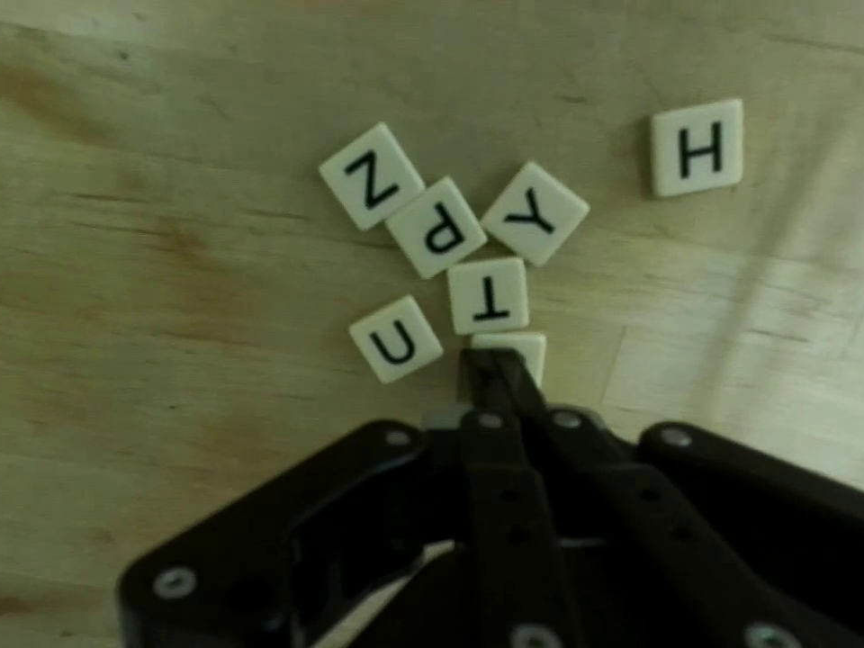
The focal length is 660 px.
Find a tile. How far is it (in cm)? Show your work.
Pixel: (699, 129)
Opposite edges: (654, 156), (742, 140)
Span in the image = √((742 - 654)² + (156 - 140)²) = 89 px
Real span ≈ 1.9 cm
Depth = focal length × real span / span in the image = 660 × 1.9 / 89 = 14.1 cm
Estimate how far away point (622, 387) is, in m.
0.17
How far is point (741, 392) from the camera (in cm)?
17.4
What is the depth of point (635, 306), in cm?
16.7
